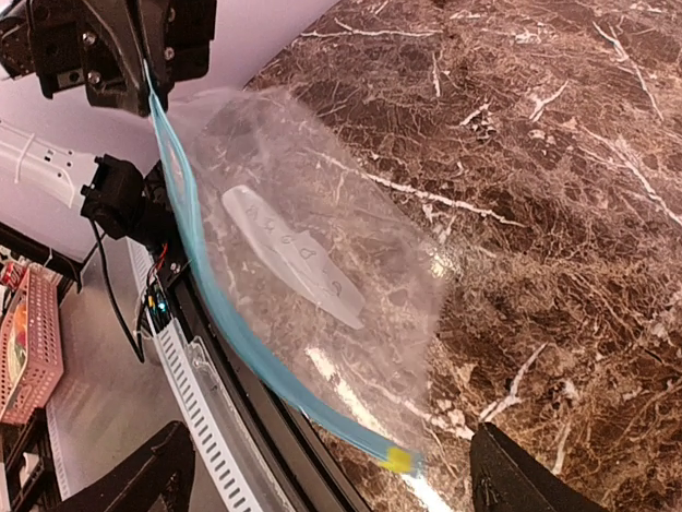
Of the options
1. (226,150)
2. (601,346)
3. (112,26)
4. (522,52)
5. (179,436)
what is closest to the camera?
(179,436)

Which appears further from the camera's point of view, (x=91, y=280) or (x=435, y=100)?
(x=91, y=280)

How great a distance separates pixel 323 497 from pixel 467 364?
15.8 centimetres

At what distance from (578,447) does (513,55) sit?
39.2cm

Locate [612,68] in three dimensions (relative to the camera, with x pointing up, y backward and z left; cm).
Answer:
(19.6, -28.6, -28.6)

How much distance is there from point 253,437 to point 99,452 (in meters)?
0.298

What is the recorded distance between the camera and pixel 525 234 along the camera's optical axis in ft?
0.906

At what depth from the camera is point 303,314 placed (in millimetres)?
344

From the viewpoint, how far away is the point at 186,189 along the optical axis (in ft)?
0.407

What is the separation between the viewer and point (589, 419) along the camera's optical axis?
199mm

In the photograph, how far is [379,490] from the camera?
0.246 m

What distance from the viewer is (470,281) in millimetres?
284

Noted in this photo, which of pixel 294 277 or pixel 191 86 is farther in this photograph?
pixel 191 86

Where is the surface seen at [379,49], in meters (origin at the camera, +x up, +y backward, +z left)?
(0.287, -0.465, -0.055)

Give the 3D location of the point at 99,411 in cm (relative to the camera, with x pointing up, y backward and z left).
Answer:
(-22.8, -43.8, 35.3)

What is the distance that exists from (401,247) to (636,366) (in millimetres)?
218

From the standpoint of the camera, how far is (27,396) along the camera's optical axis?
48.5 cm

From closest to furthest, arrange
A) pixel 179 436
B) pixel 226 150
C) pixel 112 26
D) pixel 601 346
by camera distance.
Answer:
pixel 179 436, pixel 112 26, pixel 601 346, pixel 226 150

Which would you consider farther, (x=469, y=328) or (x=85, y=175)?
(x=85, y=175)

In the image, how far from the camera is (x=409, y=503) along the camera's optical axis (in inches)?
9.10

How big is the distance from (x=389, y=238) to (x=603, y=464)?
0.841 ft

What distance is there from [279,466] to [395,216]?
24.9 cm

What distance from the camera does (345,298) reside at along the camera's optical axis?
1.088 feet
